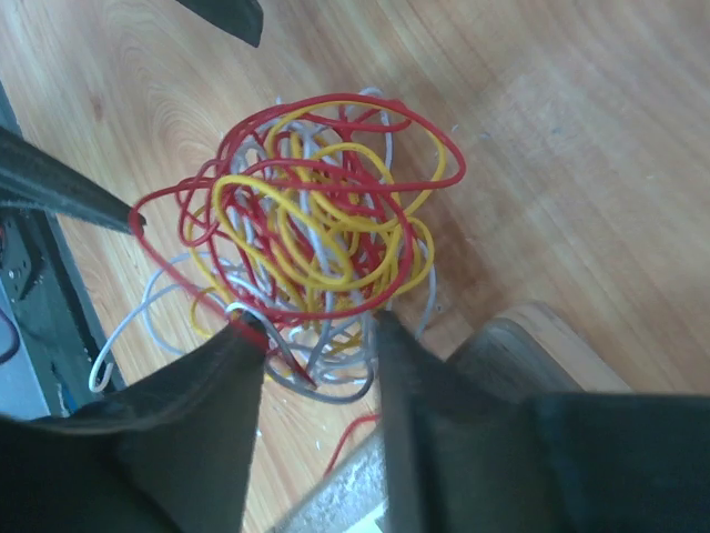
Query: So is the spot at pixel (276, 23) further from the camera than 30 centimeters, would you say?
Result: No
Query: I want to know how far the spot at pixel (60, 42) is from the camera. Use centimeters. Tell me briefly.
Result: Roughly 30.1 centimeters.
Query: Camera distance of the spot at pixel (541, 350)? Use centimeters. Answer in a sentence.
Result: That's 12.0 centimeters.
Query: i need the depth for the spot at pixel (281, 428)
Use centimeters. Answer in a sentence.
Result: I'd say 22.5 centimeters.
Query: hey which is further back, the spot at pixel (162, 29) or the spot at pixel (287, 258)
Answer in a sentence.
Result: It would be the spot at pixel (162, 29).
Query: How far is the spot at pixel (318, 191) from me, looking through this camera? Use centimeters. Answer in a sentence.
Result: I'd say 11.7 centimeters.
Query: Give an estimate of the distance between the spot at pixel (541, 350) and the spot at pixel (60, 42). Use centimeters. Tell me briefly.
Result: Approximately 34.5 centimeters.
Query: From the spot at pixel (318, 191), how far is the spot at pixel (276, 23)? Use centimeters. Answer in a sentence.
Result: I get 10.3 centimeters.
